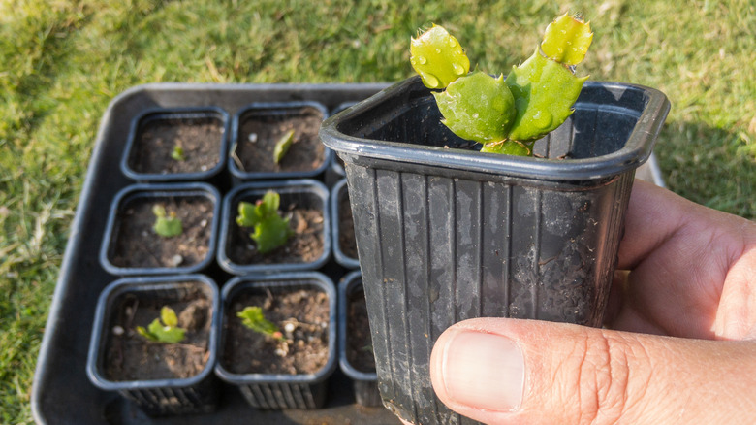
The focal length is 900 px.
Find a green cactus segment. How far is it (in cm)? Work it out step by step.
Location: (541, 96)
Edges: (524, 140), (554, 62)
Apparent size = sqrt((554 - 524)^2 + (140 - 62)^2) = 84 px
Real size: about 2.4 cm
Distance = focal length * real size / apparent size = 900 * 2.4 / 84 = 25.7 cm
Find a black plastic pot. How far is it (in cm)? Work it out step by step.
Location: (157, 389)
Edges: (134, 278), (178, 412)
Apparent size = sqrt((178 - 134)^2 + (412 - 278)^2) = 141 px
Real size: about 6.3 cm
Distance = focal length * real size / apparent size = 900 * 6.3 / 141 = 40.2 cm
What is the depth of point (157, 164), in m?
0.490
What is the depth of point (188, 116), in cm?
50.7
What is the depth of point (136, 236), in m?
0.457
